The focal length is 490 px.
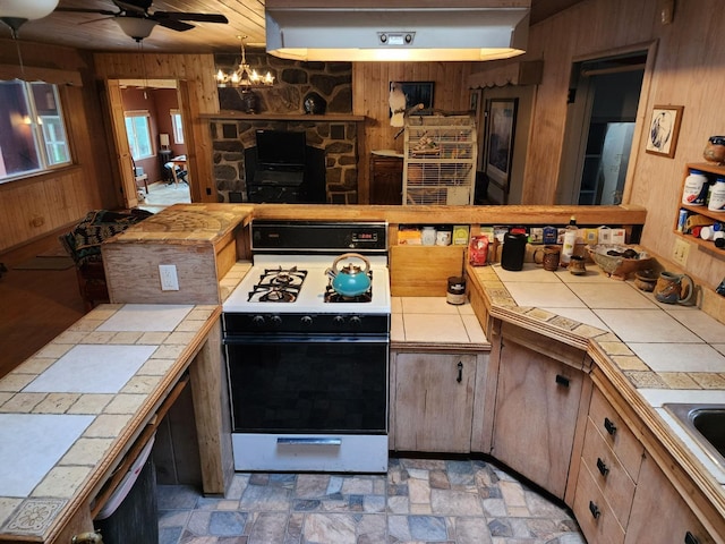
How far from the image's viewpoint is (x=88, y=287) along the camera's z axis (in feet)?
13.0

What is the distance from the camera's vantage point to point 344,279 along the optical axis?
2203 millimetres

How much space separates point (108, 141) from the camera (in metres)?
7.66

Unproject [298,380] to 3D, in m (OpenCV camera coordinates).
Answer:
(-0.29, 0.49, 2.25)

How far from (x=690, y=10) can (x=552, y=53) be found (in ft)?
5.38

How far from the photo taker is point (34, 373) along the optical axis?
1597 millimetres

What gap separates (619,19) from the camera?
2.68 meters

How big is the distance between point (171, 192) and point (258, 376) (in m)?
8.86

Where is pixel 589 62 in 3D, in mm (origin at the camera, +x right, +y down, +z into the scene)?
(1464, -1347, 3188)

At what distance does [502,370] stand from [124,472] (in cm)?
157

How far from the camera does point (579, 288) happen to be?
2320 millimetres

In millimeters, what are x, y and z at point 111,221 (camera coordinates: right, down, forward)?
(-2024, -407, 3988)

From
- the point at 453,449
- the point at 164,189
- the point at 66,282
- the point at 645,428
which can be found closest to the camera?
the point at 645,428

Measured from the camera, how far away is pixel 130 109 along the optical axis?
10055 millimetres

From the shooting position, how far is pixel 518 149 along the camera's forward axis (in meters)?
4.48

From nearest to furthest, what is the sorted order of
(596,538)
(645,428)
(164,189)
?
1. (645,428)
2. (596,538)
3. (164,189)

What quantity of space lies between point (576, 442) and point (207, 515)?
162 centimetres

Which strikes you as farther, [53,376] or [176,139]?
[176,139]

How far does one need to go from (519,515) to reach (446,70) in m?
5.59

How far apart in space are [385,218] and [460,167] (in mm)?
1019

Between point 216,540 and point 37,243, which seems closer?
point 216,540

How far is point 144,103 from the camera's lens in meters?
10.6

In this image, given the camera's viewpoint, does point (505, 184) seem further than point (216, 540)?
Yes
